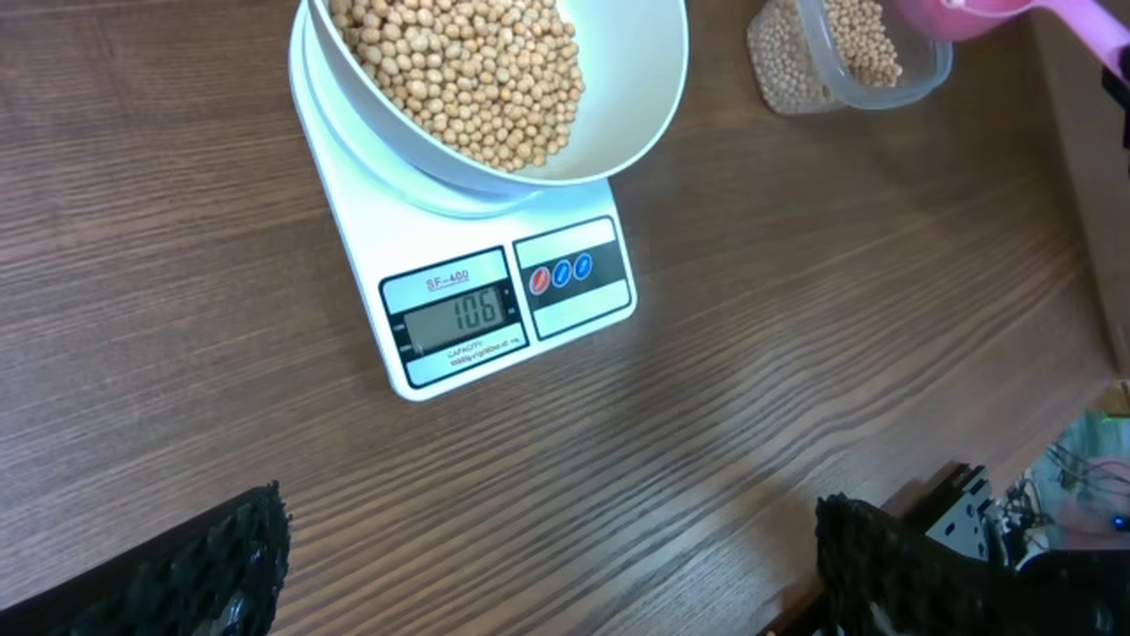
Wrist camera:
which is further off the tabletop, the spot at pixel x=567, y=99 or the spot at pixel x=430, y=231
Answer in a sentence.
The spot at pixel x=567, y=99 is higher.
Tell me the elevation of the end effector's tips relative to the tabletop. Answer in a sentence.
The tips are 8.1 in up.
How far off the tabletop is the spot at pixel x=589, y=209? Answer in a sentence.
It's 0.9 in up.
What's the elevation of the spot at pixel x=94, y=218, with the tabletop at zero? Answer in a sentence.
Its height is 0.0 in.
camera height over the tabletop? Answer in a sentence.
The camera is at 11.5 in.
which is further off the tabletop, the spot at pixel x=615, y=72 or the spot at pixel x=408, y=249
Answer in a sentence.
The spot at pixel x=615, y=72 is higher.
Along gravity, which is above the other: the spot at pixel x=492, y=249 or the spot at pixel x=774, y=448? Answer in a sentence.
The spot at pixel x=492, y=249 is higher.
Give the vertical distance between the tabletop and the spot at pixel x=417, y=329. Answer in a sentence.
Its height is 0.7 in.
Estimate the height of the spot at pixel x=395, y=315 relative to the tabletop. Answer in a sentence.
Its height is 0.8 in.
